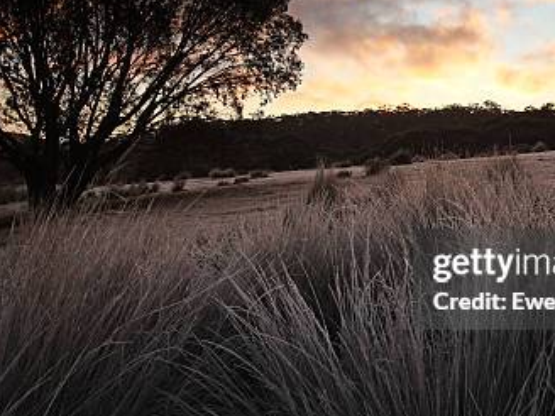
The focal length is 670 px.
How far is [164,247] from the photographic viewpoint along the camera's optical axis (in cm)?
380

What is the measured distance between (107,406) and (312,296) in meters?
1.28

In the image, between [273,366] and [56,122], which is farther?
[56,122]

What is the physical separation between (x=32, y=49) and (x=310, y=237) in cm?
1333

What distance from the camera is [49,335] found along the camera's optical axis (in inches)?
90.2

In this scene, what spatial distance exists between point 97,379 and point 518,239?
65.0 inches

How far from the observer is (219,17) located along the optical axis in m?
16.8

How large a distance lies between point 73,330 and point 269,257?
4.85 feet

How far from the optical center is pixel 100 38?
52.1 feet

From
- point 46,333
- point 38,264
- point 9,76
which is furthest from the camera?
point 9,76

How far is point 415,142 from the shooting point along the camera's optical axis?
34.8 m

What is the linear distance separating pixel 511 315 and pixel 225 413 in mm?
1008

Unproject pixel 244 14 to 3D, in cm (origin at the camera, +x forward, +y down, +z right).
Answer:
(1676, -494, -84)

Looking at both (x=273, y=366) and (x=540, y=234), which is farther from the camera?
(x=540, y=234)

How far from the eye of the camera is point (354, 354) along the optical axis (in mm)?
1954

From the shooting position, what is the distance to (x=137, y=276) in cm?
308

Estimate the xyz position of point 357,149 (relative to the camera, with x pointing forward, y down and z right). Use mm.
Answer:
(44918, -3995, 5493)

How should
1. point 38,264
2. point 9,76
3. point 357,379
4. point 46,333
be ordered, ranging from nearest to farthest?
1. point 357,379
2. point 46,333
3. point 38,264
4. point 9,76

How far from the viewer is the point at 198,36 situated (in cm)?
1695

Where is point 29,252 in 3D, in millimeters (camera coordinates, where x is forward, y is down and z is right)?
(3174, 201, -1139)

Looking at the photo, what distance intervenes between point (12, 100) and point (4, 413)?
15.2 meters

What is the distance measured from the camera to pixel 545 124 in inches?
1459

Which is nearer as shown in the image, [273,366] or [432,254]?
[273,366]
